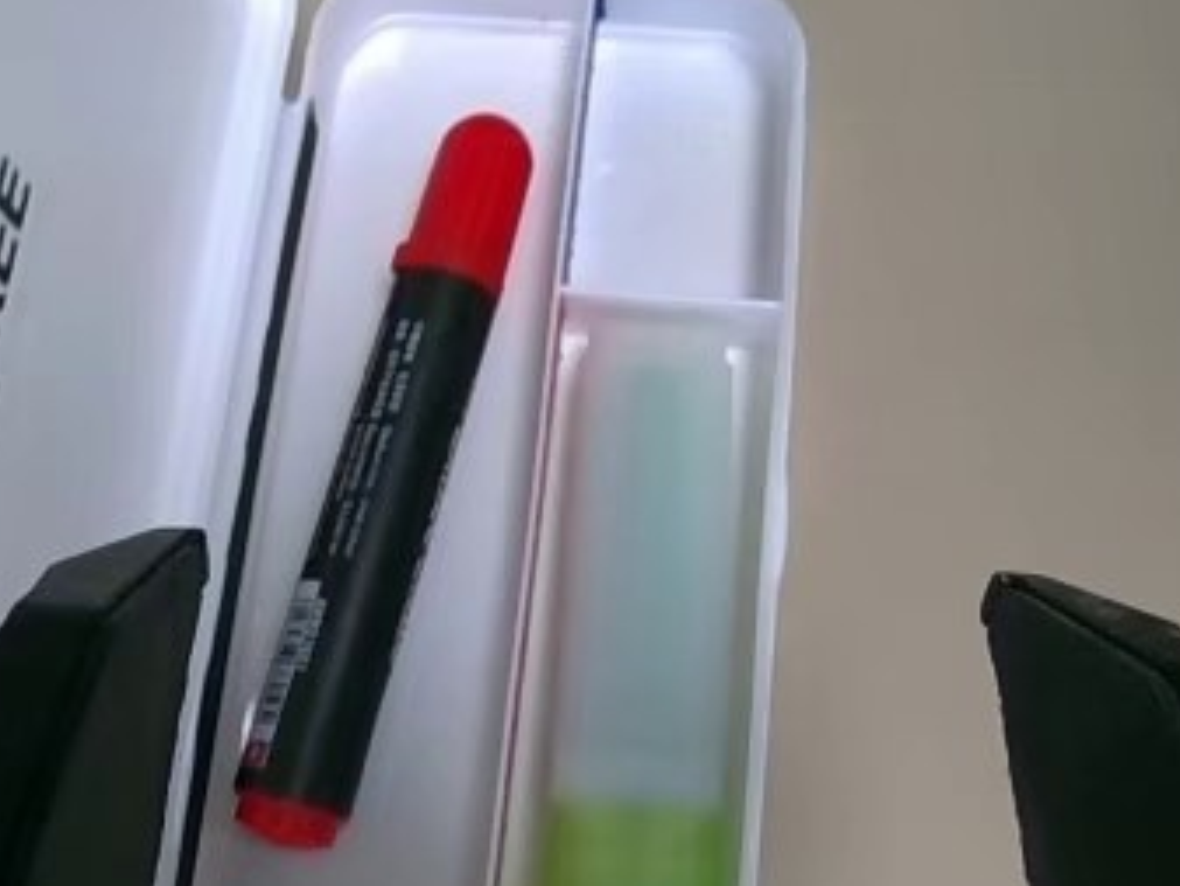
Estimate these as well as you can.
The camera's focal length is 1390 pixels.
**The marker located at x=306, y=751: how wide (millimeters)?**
Just about 17 millimeters.

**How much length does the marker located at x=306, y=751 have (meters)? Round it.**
Maybe 0.12 meters.

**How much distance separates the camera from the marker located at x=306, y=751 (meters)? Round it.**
Around 0.20 meters.

